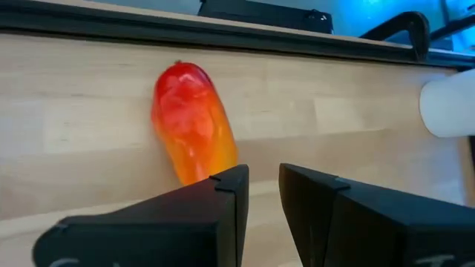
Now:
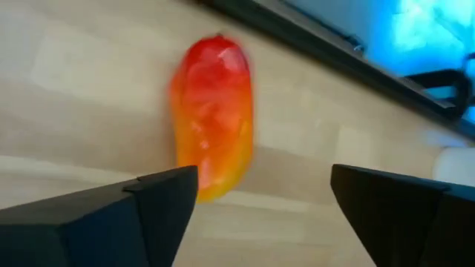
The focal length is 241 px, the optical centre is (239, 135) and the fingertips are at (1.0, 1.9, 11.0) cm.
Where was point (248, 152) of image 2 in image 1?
[230, 148]
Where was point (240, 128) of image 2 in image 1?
[217, 131]
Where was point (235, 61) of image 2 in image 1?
[195, 79]
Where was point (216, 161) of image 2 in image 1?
[205, 163]
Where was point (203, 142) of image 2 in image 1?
[189, 152]
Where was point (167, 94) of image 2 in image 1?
[151, 124]
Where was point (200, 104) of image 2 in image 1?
[177, 124]
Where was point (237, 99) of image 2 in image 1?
[206, 110]
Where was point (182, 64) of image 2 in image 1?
[154, 96]
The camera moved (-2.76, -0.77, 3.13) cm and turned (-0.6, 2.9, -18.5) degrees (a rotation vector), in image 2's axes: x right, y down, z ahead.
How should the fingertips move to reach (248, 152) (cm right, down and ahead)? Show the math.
Same point in image 1: (230, 148)
Lens distortion: small
Without the rotation = (230, 148) rotated by (0.6, -2.9, 18.5) degrees = (215, 140)
Shift in x = 215 − 248 = -33 px
Pixels from centre = 215 − 239 = -24 px
Depth = (focal length × move right − pixels from centre × move ahead) ÷ shift = (241 × (-2.76) − (-24) × 3.13) ÷ (-33) = (-665.16 − (-75.12)) ÷ (-33) = -590.04 ÷ (-33) = 17.9 cm
Right of the camera = (x − centre x) × depth ÷ focal length = (248 − 239) × 17.9 ÷ 241 = 0.7 cm
Down from the camera = (y − centre y) × depth ÷ focal length = (152 − 135) × 17.9 ÷ 241 = 1.3 cm
Offset = (right, down, depth) − fingertips = (0.7, 1.3, 17.9) − (1.0, 1.9, 11.0) = (-0.3, -0.6, 6.9) cm
Would closing now pinch that exact spot? no
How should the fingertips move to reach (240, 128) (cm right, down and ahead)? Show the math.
Same point in image 1: (217, 131)
Lens distortion: small
Without the rotation = (217, 131) rotated by (0.6, -2.9, 18.5) degrees = (208, 120)
Shift in x = 208 − 240 = -32 px
Pixels from centre = 208 − 239 = -31 px
Depth = (focal length × move right − pixels from centre × move ahead) ÷ shift = (241 × (-2.76) − (-31) × 3.13) ÷ (-32) = (-665.16 − (-97.03)) ÷ (-32) = -568.13 ÷ (-32) = 17.8 cm
Right of the camera = (x − centre x) × depth ÷ focal length = (240 − 239) × 17.8 ÷ 241 = 0.1 cm
Down from the camera = (y − centre y) × depth ÷ focal length = (128 − 135) × 17.8 ÷ 241 = -0.5 cm
Offset = (right, down, depth) − fingertips = (0.1, -0.5, 17.8) − (1.0, 1.9, 11.0) = (-0.9, -2.4, 6.8) cm
Would closing now pinch that exact spot? no
